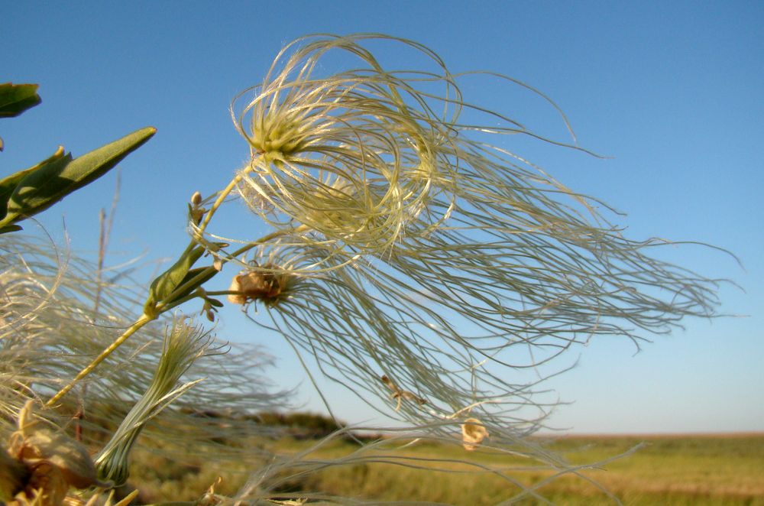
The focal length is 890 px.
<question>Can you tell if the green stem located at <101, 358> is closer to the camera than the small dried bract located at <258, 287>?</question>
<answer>Yes</answer>
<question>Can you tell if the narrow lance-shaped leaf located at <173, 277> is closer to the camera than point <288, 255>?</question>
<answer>Yes</answer>
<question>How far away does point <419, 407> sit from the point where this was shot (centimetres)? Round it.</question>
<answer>It's 18 cm away.</answer>
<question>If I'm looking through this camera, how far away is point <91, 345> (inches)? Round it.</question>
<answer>It's roughly 7 in from the lens.</answer>
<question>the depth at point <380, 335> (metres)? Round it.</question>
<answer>Roughly 0.18 m.</answer>
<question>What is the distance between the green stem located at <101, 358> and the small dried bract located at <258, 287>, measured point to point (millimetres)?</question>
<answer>My estimate is 53 mm.</answer>
